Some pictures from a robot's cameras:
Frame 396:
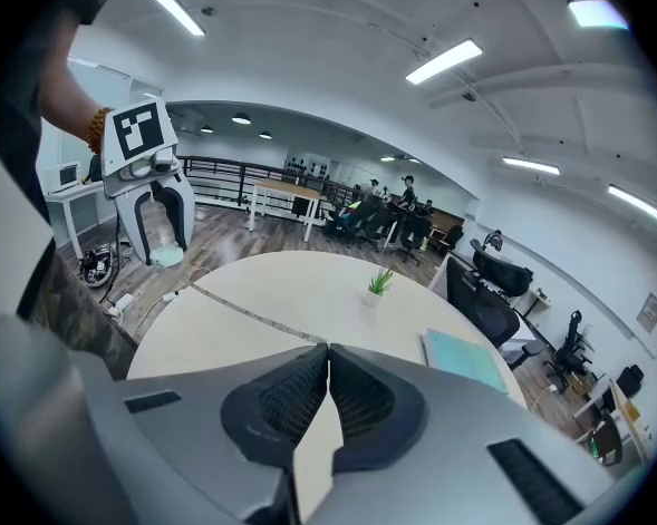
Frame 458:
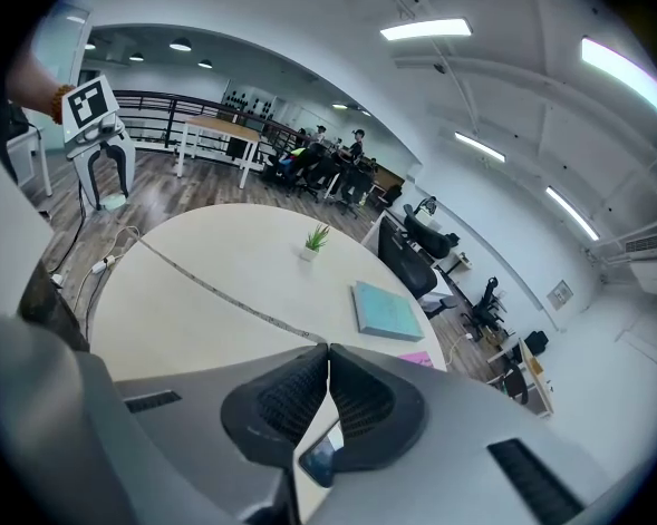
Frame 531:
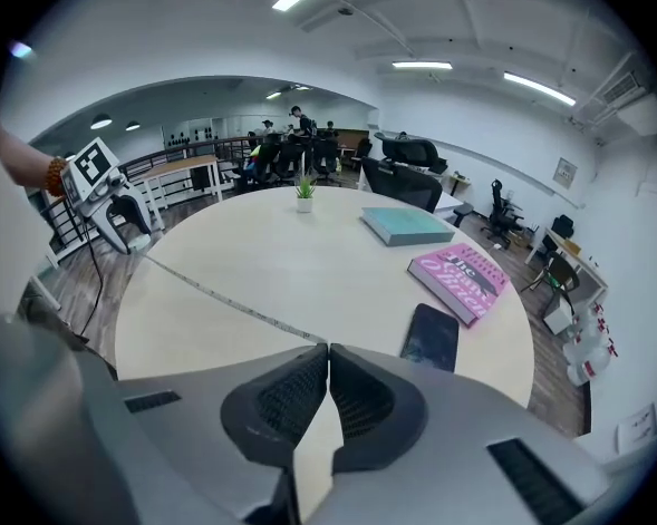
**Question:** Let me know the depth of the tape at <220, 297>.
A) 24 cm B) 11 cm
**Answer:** A

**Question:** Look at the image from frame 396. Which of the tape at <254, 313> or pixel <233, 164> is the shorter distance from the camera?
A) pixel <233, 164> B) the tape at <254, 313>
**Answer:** B

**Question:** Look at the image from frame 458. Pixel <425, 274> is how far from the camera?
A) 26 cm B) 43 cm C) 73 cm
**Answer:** C

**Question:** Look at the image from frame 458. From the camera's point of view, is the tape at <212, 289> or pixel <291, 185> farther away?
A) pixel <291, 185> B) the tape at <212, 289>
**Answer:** A

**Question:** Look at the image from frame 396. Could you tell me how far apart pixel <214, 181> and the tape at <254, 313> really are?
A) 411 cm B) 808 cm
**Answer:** A

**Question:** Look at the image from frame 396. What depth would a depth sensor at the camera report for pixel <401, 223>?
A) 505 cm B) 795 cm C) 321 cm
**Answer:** C

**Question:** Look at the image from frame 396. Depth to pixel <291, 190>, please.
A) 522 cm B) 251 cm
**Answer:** B

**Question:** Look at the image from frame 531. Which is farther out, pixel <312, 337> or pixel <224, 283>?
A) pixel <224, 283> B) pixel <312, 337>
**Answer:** A

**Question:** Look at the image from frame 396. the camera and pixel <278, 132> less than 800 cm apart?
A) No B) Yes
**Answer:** B

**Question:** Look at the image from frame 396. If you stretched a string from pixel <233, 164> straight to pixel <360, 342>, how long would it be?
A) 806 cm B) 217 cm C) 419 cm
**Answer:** C

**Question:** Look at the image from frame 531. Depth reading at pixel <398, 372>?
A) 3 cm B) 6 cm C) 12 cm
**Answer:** B

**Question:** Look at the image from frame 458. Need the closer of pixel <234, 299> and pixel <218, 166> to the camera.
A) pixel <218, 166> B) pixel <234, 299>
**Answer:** B

